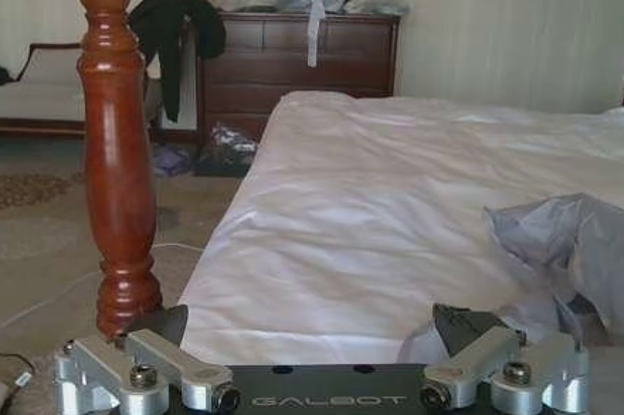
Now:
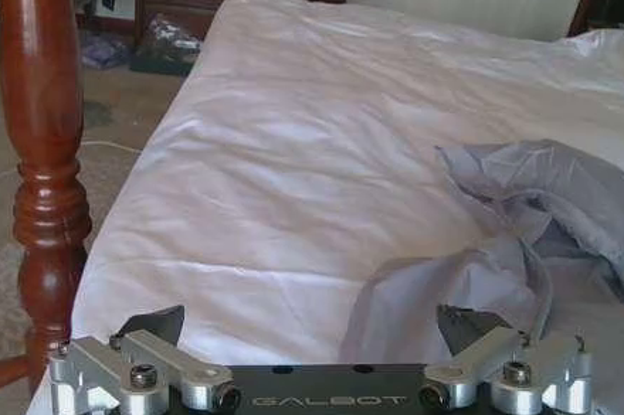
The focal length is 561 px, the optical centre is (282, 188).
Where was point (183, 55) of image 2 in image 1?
[242, 157]
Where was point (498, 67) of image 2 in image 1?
[541, 142]
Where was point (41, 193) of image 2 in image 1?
[121, 286]
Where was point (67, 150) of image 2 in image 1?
[142, 247]
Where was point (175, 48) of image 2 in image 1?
[234, 152]
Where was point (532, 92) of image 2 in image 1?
[576, 163]
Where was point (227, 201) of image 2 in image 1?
[283, 278]
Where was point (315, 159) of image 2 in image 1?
[363, 238]
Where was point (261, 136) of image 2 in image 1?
[313, 221]
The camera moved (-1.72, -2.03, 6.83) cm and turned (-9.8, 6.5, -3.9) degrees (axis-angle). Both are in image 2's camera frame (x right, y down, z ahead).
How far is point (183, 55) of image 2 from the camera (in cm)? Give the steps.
Same point in image 1: (242, 157)
Lens distortion: small
Without the rotation = (242, 157) rotated by (9.8, -6.5, 3.9) degrees = (181, 53)
Disparity in x = 181 - 183 = -2 px, too small to triangulate
Depth by eye ~ 304.8 cm
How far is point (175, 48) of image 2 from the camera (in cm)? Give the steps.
Same point in image 1: (234, 152)
Lens distortion: small
Without the rotation = (234, 152) rotated by (9.8, -6.5, 3.9) degrees = (173, 47)
Disparity in x = 173 - 175 = -2 px, too small to triangulate
Depth by eye ~ 311.6 cm
